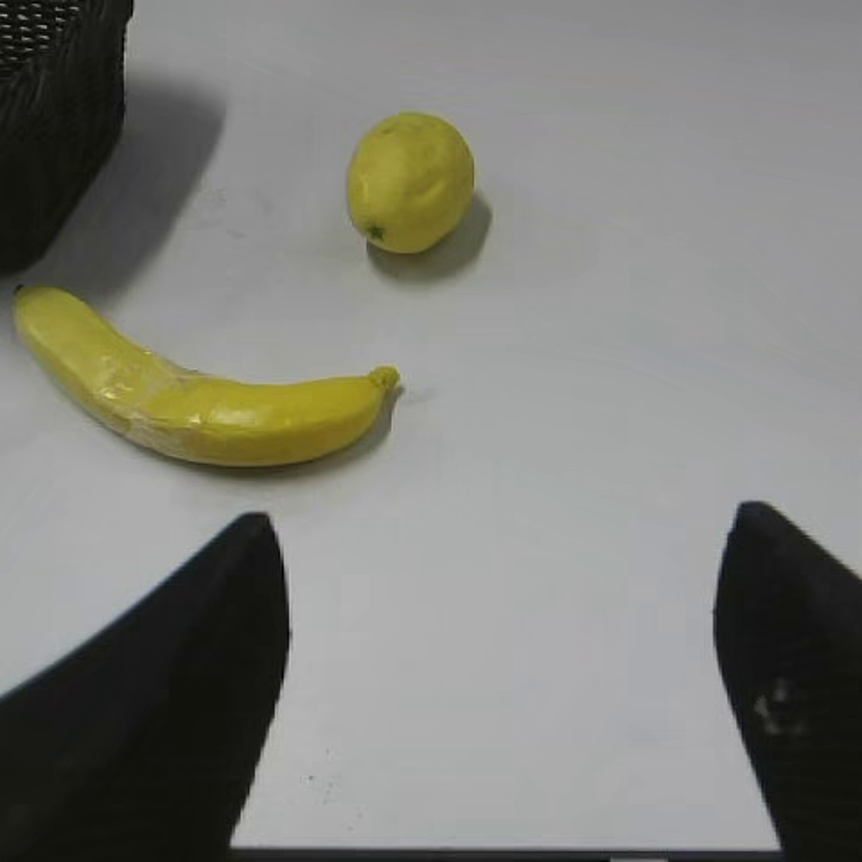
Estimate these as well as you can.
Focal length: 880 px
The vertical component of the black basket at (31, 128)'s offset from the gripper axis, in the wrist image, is 0.019 m up.
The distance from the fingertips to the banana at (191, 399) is 0.287 m.
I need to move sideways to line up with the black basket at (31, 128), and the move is 0.205 m to the left.
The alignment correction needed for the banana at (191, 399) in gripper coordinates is 0.130 m to the left and 0.081 m down.
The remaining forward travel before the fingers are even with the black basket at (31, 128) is 0.312 m.
